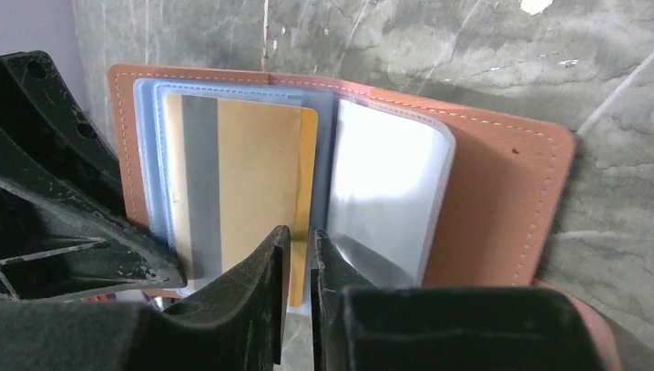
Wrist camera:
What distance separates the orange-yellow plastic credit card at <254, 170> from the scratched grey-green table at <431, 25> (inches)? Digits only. 3.0
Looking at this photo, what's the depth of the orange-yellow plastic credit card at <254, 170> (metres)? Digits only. 0.144
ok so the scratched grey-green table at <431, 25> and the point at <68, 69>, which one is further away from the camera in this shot point at <68, 69>
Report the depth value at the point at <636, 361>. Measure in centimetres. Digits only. 9.2
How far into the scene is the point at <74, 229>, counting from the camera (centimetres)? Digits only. 16.1
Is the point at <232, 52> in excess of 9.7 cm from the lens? yes
